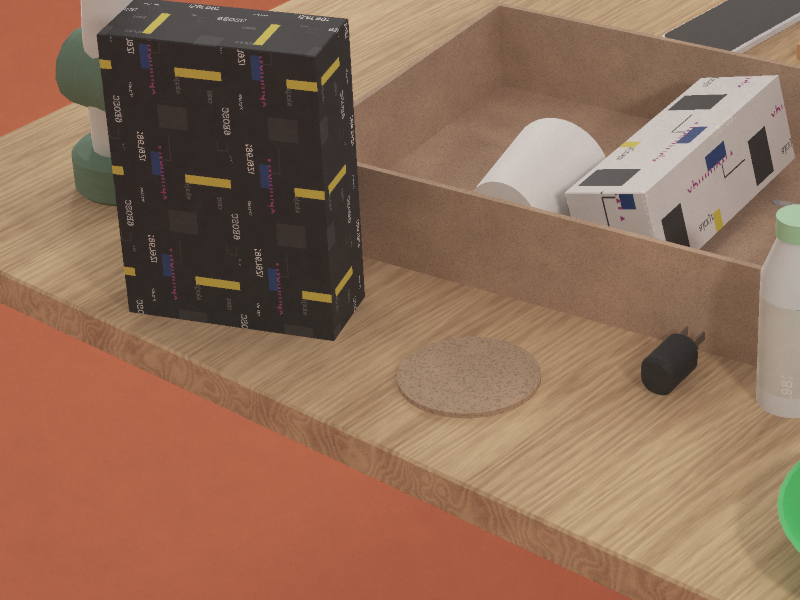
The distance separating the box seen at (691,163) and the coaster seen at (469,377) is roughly 0.8 feet.
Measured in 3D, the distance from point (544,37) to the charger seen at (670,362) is 1.5 feet.
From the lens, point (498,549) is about 9.1 feet away.
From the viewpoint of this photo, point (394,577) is 9.0 feet away.
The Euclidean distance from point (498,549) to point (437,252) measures 3.7 feet.
